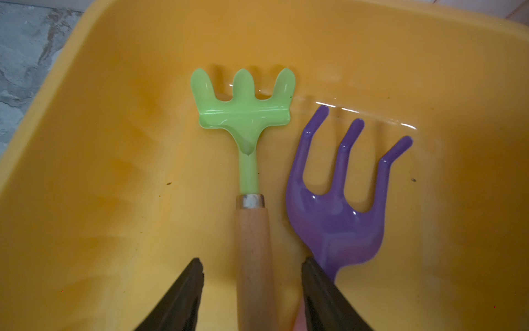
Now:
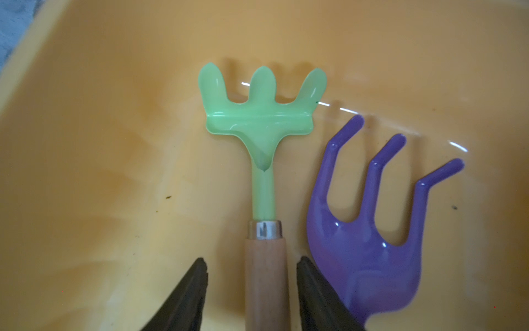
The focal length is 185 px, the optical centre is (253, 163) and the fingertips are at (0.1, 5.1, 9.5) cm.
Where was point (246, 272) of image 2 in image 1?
[235, 235]
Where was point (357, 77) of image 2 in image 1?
[322, 75]
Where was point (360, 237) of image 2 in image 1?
[333, 210]
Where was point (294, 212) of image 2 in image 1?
[277, 192]
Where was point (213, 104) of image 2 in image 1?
[204, 104]
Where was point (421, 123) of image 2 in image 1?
[379, 110]
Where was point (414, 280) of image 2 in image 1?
[378, 236]
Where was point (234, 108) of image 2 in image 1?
[222, 106]
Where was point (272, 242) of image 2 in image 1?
[255, 210]
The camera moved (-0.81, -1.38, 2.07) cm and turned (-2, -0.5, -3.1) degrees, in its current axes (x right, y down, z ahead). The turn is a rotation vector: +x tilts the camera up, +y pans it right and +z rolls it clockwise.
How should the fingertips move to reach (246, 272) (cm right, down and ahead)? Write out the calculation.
Match in image 1: (235, 235)
Lens distortion: small
Corrected for the turn = (235, 235) rotated by (2, 0.5, 3.1) degrees = (233, 227)
Disparity in y = 227 - 272 = -45 px
Pixels from centre = 227 - 163 = 64 px
Depth = (focal length · move down - pixels from centre · move ahead) / disparity = (185 · (-1.38) - 64 · 2.07) / (-45) = (-255.3 - 132.48) / (-45) = -387.78 / (-45) = 8.6 cm
Right of the camera ≈ -0.3 cm
Down from the camera ≈ 4.7 cm
Offset = (right, down, depth) - fingertips = (-0.3, 4.7, 8.6) - (0.1, 5.1, 9.5) = (-0.4, -0.4, -0.9) cm
If I closed now, would that point be between the fingertips? yes
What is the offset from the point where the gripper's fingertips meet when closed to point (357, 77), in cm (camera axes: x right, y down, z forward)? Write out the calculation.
Match in image 1: (322, 75)
Lens distortion: small
Corrected for the turn = (322, 75) rotated by (2, 0.5, 3.1) degrees = (330, 71)
Disparity in x = 330 - 357 = -27 px
Pixels from centre = 330 - 253 = 77 px
Depth = (focal length · move right - pixels from centre · move ahead) / disparity = (185 · (-0.81) - 77 · 2.07) / (-27) = (-149.85 - 159.39) / (-27) = -309.24 / (-27) = 11.5 cm
Right of the camera ≈ 6.5 cm
Down from the camera ≈ -4.9 cm
Offset = (right, down, depth) - fingertips = (6.5, -4.9, 11.5) - (0.1, 5.1, 9.5) = (6.4, -10.0, 2.0) cm
If I closed now, would that point be between the fingertips? no
